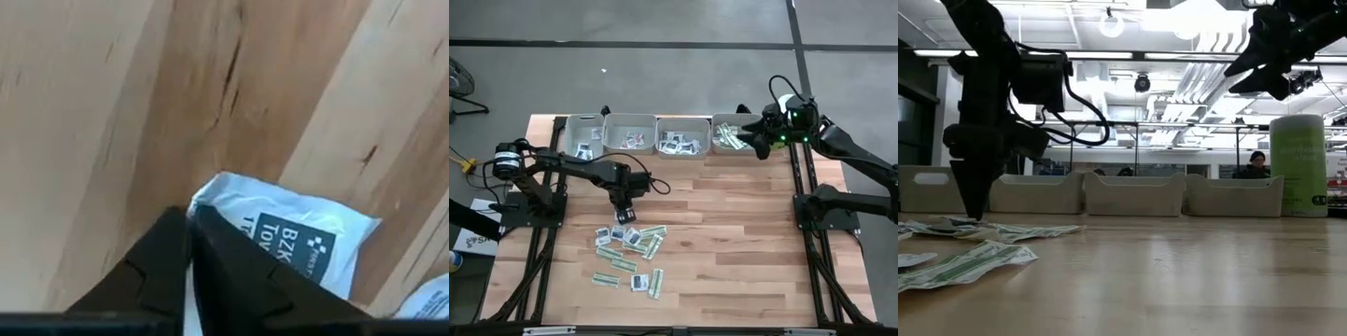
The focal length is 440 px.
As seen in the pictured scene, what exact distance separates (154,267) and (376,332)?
0.04m

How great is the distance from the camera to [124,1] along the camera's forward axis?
8.6cm

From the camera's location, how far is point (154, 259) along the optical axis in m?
0.07

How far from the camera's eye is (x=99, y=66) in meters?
0.09

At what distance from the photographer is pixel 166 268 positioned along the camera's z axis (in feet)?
0.24

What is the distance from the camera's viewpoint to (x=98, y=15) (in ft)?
0.28

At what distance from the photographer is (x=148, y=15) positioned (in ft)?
0.29

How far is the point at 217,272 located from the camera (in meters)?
0.08

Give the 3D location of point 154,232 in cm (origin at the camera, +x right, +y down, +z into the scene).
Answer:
(-1.4, 1.3, 8.8)

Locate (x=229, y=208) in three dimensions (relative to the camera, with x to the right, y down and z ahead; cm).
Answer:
(0.1, 1.0, 10.7)

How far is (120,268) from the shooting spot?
0.231ft

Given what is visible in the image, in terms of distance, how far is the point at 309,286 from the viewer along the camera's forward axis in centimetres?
7.1

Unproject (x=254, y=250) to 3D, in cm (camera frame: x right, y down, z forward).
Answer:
(0.5, 1.5, 8.2)
